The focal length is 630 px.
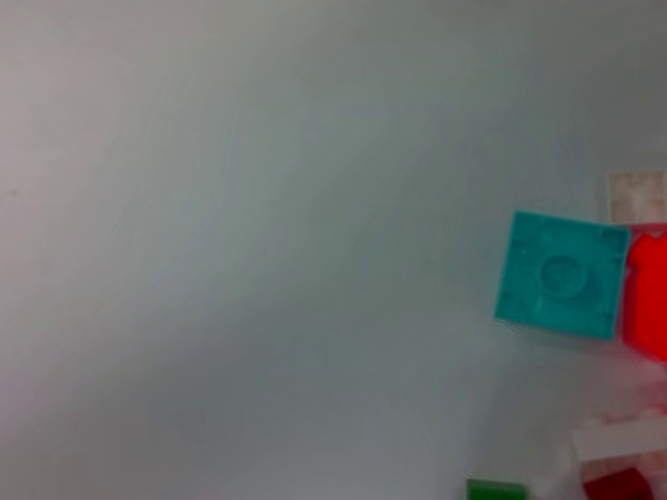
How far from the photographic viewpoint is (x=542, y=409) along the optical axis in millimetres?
184

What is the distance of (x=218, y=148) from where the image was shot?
21.5 centimetres

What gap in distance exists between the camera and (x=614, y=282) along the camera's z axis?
0.176 metres

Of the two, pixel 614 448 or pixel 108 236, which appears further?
pixel 108 236

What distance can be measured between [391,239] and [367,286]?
17mm

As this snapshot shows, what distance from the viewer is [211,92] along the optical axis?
0.717 feet

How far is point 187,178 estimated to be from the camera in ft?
0.707

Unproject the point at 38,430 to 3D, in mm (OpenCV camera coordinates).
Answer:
(-101, 59, 213)

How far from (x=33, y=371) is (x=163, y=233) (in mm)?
64

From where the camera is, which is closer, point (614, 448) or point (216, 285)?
point (614, 448)

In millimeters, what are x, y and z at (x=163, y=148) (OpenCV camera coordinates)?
(-61, -37, 219)

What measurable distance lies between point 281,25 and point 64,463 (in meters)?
0.163

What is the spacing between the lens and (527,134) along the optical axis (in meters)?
0.196

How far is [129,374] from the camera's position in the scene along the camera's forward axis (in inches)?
8.23

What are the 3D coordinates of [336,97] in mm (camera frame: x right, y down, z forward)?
(-1, -52, 210)

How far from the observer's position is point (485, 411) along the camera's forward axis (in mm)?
186

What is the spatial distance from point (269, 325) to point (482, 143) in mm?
89

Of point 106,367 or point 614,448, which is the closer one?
point 614,448

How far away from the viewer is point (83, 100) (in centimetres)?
22.8

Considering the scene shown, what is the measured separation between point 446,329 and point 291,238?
5.8 cm

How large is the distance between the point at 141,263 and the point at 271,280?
4.6 cm
